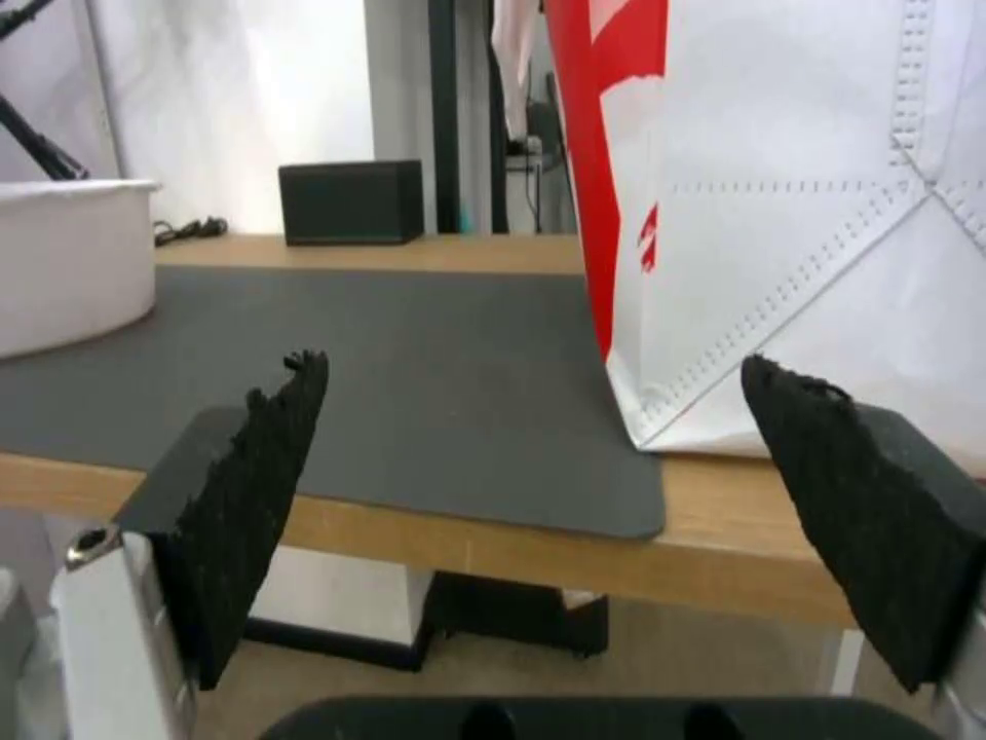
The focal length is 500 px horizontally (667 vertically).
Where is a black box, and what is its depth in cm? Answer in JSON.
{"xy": [350, 201], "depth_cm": 77.8}
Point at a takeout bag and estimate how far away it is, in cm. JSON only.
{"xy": [779, 155], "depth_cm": 20.7}
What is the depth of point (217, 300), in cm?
55.6
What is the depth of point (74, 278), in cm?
39.8
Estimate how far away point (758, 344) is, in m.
0.23
